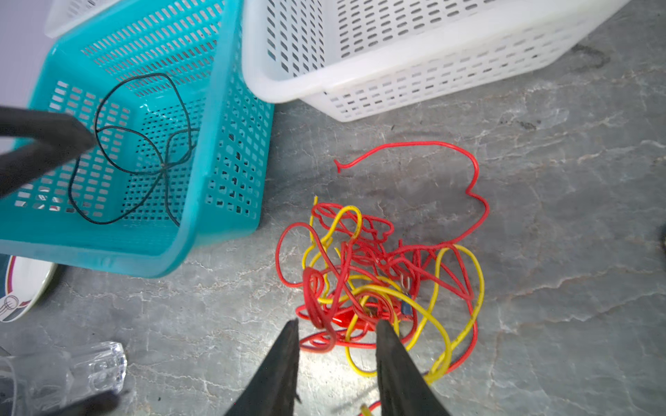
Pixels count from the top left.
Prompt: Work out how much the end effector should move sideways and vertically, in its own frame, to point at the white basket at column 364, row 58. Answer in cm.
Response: 1.8 cm right, then 9.5 cm up

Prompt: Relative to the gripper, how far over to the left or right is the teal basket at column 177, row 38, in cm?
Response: 18.7 cm left

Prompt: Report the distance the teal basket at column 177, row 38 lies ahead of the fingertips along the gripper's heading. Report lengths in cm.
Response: 26.9 cm

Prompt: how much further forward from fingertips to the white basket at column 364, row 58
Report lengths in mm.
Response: 90 mm

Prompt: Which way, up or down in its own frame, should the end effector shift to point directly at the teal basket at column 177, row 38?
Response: up

